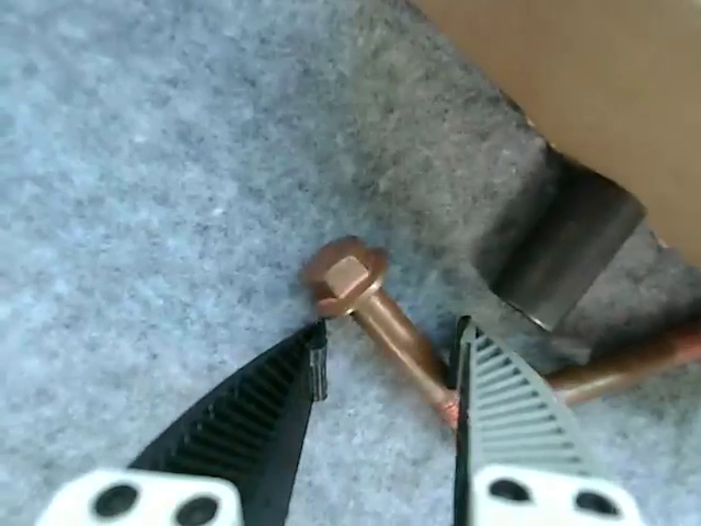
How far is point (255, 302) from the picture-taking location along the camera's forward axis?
113mm

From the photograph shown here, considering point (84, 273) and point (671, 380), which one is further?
point (671, 380)

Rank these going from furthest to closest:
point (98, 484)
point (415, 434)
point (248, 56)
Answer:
point (415, 434)
point (248, 56)
point (98, 484)

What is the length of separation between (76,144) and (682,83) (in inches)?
4.07

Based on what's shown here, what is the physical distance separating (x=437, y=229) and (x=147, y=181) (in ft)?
0.211

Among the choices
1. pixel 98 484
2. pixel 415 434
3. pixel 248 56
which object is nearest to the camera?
pixel 98 484

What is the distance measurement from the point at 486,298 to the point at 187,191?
0.245ft

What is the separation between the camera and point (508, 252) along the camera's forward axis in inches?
4.74

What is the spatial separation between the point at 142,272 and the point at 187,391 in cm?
3.0

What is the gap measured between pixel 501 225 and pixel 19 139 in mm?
104

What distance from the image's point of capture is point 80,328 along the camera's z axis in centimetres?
10.9

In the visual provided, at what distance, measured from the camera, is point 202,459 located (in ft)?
0.269

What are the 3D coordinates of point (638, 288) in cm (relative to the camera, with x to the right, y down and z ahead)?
(7.5, 0.8, 12.6)

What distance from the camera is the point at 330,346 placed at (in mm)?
120

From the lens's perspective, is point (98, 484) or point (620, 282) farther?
point (620, 282)

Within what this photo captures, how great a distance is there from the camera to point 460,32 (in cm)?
9.9

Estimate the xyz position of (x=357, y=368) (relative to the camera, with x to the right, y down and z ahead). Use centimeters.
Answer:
(0.4, 2.8, 12.3)

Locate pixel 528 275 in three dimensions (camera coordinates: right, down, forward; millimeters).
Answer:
(43, 4, 115)

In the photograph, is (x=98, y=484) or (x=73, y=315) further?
(x=73, y=315)

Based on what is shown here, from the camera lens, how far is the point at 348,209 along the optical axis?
0.366 ft

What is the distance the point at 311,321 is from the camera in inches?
4.62

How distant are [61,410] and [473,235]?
102mm

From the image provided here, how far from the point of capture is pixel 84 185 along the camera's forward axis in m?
0.102
